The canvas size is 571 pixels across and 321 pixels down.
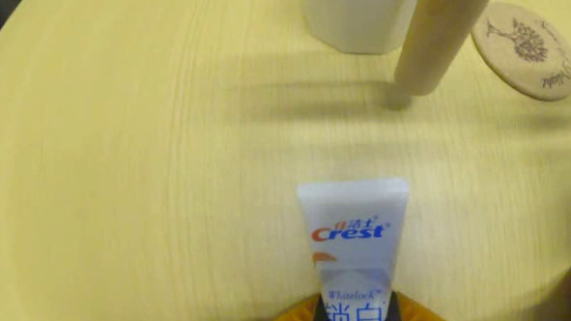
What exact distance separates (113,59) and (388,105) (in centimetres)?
20.1

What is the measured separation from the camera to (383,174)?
5.97 inches

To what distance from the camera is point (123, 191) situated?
168 millimetres

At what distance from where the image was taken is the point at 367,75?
0.17 m

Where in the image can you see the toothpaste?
(354, 259)

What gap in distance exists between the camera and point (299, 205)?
0.501 feet

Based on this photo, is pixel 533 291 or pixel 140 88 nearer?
pixel 533 291

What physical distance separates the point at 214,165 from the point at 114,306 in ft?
0.40

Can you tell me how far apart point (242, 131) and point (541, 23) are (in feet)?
0.82

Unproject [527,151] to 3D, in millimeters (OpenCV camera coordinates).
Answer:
(142, -8, 144)

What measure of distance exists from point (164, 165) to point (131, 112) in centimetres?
5.1

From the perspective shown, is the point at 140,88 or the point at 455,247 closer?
the point at 455,247

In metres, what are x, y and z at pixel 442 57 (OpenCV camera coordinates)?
(0.062, -0.050, 0.109)

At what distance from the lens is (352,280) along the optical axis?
124mm

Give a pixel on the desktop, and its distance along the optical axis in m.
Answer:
[123, 158], 0.174 m

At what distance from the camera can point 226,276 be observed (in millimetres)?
148

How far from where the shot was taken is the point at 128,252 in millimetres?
158

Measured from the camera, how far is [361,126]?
0.16 meters

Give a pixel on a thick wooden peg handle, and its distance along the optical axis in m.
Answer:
[445, 17], 0.087 m
